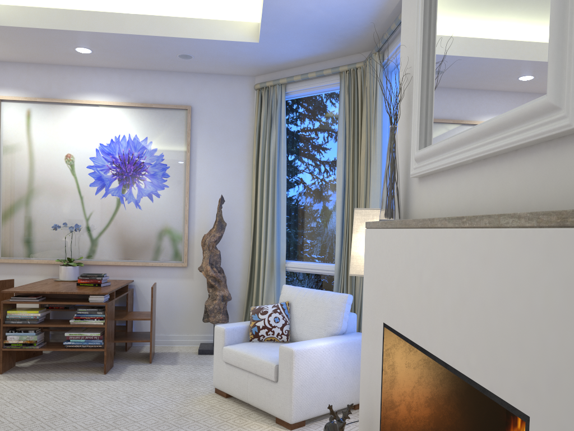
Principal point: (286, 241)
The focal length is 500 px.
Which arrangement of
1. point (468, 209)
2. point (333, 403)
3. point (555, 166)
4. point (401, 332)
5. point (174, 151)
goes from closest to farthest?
point (555, 166) < point (468, 209) < point (401, 332) < point (333, 403) < point (174, 151)

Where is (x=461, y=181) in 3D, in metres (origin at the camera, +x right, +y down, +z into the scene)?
(0.48, -0.17, 1.37)

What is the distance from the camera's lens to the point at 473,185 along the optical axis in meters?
1.30

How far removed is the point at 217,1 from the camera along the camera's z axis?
3718mm

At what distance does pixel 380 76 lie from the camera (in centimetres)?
350

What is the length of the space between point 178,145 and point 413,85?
319 centimetres

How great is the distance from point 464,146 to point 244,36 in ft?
9.41

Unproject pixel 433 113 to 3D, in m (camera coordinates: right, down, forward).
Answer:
(0.46, -0.40, 1.56)

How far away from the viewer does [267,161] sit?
4.39 meters

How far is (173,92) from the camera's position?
4512mm

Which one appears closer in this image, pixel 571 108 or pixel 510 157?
pixel 571 108

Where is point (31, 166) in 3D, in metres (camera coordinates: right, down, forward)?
(-2.26, -0.67, 4.40)

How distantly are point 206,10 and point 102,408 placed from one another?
9.56 feet

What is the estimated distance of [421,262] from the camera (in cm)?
138

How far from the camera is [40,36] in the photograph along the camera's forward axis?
3.75m

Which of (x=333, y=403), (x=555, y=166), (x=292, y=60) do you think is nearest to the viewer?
(x=555, y=166)

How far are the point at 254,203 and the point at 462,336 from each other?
348 cm

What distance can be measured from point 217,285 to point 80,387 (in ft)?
4.60

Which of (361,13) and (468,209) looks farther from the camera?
(361,13)

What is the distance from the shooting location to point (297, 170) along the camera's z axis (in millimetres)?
4372

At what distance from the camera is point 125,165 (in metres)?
4.48

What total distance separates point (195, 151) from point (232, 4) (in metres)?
1.32

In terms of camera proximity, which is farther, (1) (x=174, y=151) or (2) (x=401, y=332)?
(1) (x=174, y=151)
